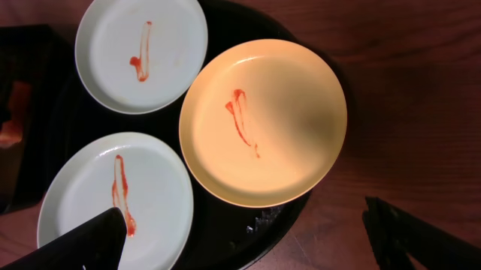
### Suppose a robot drags the sauce drop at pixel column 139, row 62 a little to the right. Relative to the image, is that away from the centre or toward the centre?
toward the centre

### Would pushing the sauce drop toward the gripper mean moving it rightward in the camera's view?
yes

